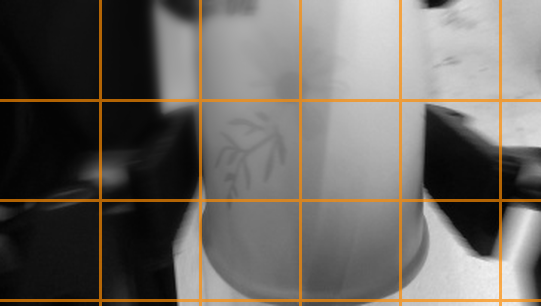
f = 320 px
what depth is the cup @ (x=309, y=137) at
Approximately 77mm.
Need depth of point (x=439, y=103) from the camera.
Approximately 189mm.
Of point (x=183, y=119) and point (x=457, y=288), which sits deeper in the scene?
Point (x=457, y=288).
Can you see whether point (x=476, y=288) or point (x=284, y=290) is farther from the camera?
Point (x=476, y=288).
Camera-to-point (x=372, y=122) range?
Approximately 77mm.
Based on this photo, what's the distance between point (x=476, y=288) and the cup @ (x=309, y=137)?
Approximately 151mm.
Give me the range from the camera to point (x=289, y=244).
Approximately 85mm.
